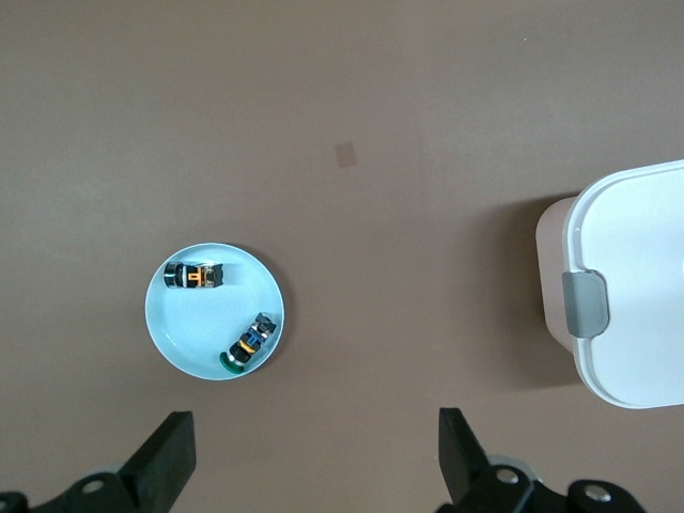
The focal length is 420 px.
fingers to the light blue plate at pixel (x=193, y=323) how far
442 millimeters.
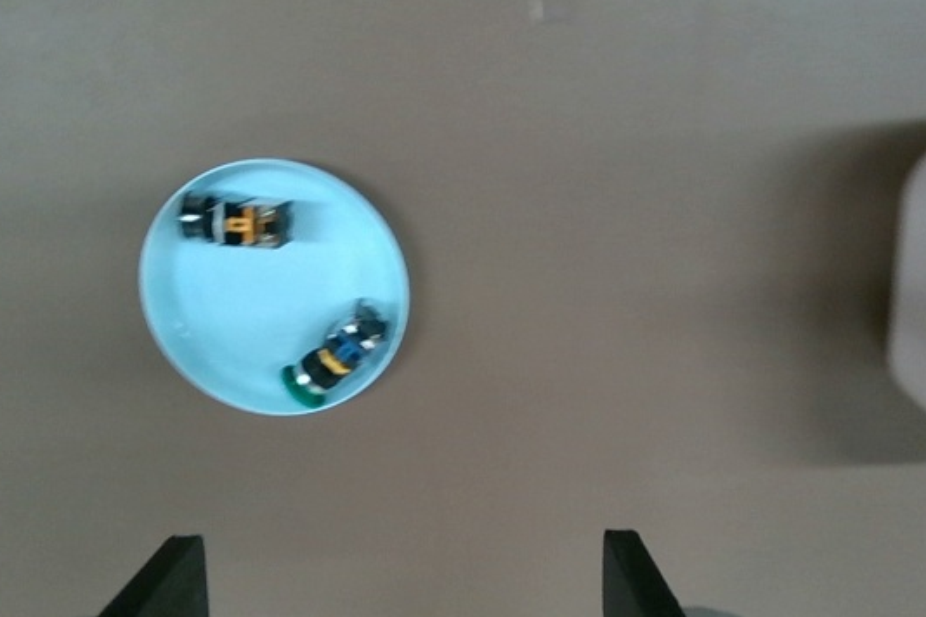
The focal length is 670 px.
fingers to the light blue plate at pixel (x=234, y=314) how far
353 millimeters.
